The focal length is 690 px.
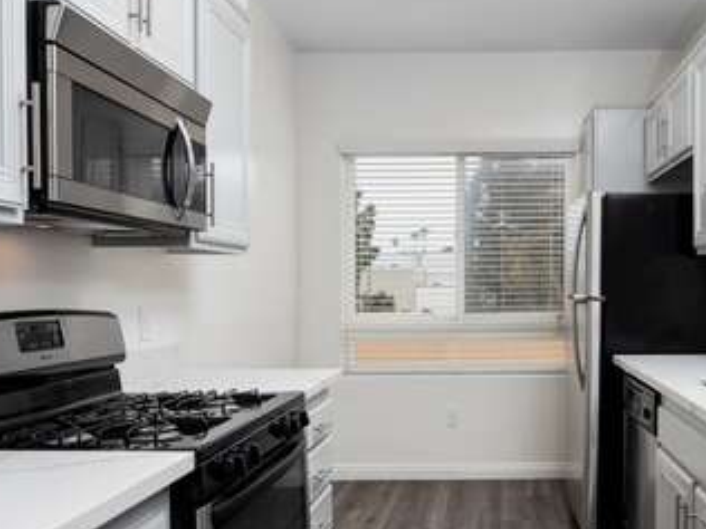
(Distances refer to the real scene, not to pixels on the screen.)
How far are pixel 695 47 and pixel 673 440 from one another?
70.0 inches

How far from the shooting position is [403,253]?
14.4 feet

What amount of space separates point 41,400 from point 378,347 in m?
2.70

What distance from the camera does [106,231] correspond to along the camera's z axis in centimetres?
204

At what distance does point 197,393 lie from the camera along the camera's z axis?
204 cm

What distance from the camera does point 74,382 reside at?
1945 millimetres

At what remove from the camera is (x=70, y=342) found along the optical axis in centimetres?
196

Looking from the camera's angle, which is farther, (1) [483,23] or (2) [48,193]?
(1) [483,23]

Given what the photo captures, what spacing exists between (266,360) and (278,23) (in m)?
1.86

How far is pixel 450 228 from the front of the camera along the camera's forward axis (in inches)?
170

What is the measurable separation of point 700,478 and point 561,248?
2.55 meters

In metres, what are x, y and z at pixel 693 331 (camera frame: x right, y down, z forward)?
(1.57, 0.31, 2.92)

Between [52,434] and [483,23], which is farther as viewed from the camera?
[483,23]

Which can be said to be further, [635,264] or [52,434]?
[635,264]

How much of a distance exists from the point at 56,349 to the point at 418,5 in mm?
2553

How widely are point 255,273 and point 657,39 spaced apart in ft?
8.72

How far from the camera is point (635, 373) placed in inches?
99.8

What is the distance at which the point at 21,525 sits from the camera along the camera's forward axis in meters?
0.98

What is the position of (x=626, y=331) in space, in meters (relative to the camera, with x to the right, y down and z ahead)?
(1.25, 0.31, 2.95)

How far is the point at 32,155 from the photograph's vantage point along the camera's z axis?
1.48m

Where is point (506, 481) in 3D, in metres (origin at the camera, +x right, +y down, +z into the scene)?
(0.94, 1.33, 4.05)

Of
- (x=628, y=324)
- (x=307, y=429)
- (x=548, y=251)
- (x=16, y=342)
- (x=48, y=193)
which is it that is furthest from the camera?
(x=548, y=251)

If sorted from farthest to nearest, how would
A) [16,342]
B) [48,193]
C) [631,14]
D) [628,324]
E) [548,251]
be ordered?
1. [548,251]
2. [631,14]
3. [628,324]
4. [16,342]
5. [48,193]
